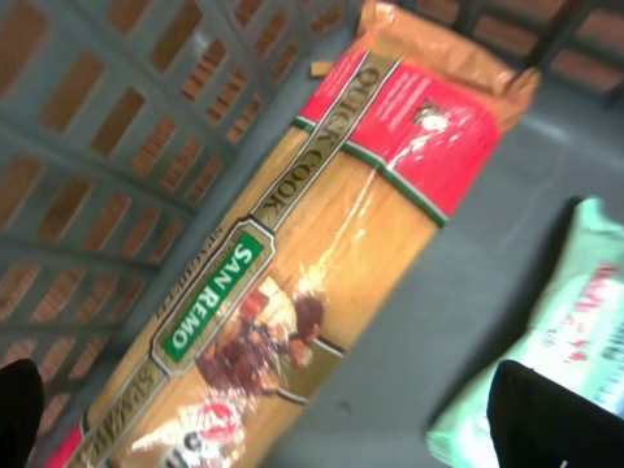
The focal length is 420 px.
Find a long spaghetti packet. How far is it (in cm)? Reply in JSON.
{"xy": [354, 193], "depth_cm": 18.6}
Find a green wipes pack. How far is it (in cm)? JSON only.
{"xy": [597, 342], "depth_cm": 16.1}
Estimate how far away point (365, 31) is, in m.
0.198
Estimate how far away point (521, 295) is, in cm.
19.3
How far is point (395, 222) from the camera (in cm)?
18.7
